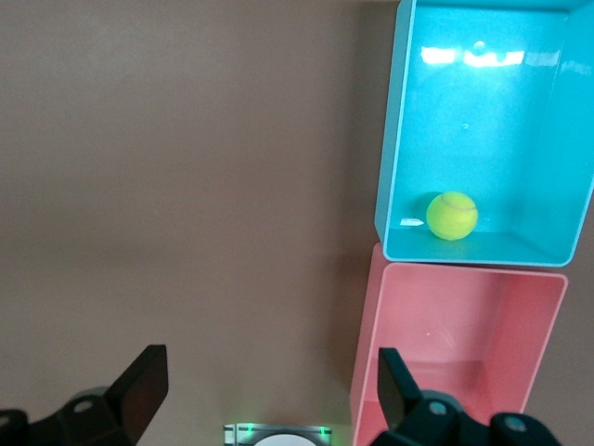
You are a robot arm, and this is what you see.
[request] Camera-to-blue bin at pixel <392, 139> range?
[reply] It's 16.9 in away.
[request] Camera-to-surface at <21, 177> range?
[reply] It's 20.1 in away.
[request] Camera-to-surface at <365, 26> range?
[reply] It's 17.9 in away.
